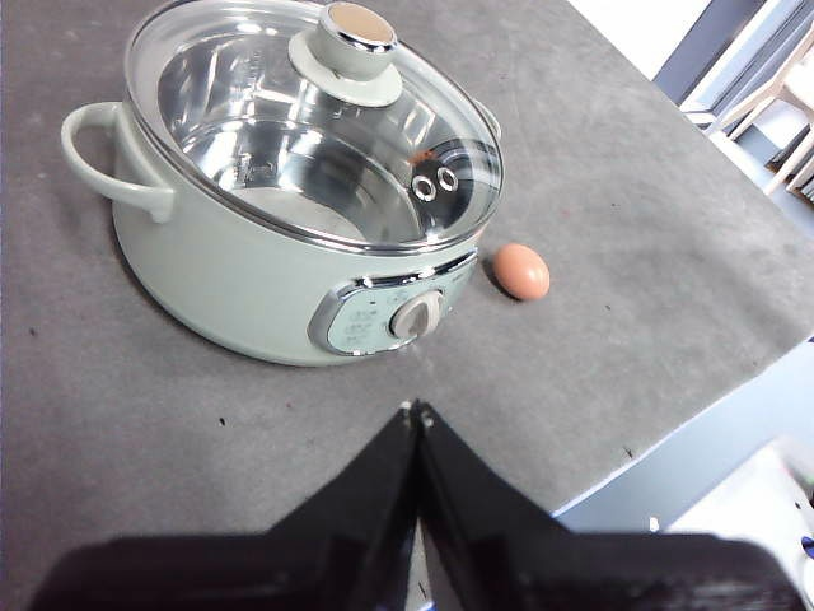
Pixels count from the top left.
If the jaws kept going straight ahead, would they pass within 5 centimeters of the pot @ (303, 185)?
No.

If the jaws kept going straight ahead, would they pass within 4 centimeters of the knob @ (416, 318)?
No.

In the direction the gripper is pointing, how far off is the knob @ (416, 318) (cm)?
21.6 centimeters.

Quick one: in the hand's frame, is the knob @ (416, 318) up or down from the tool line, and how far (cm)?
6.0 centimeters down.

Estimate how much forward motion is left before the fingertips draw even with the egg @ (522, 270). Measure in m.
0.384 meters.

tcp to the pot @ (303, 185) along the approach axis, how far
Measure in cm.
37.5 centimeters.

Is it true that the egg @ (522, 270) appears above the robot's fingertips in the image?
Yes.

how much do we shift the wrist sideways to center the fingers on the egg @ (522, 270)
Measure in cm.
9.5 centimeters right.

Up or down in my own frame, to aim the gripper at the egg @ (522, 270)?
Down.

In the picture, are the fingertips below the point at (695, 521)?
No.

